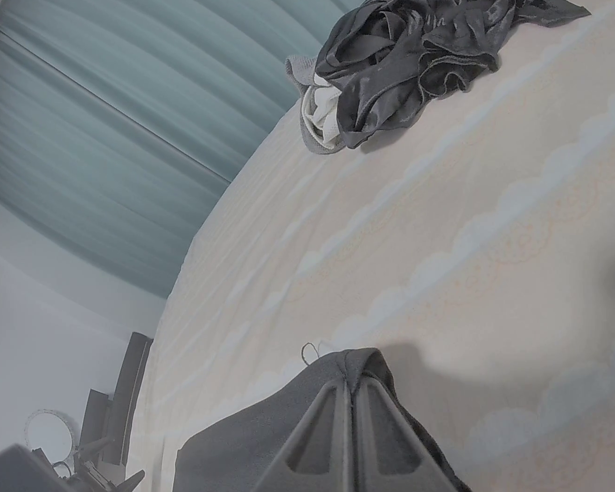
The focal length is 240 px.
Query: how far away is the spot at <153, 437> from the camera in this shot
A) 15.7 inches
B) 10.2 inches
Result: A
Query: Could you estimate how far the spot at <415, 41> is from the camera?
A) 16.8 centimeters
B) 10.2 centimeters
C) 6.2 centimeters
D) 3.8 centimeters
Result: A
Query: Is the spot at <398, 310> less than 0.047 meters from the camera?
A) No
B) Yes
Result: A
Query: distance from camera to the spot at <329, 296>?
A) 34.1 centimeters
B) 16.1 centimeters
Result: B
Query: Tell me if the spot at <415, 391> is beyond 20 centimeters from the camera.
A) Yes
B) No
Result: B
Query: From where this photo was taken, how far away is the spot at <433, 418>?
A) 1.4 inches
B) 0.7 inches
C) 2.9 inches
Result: C
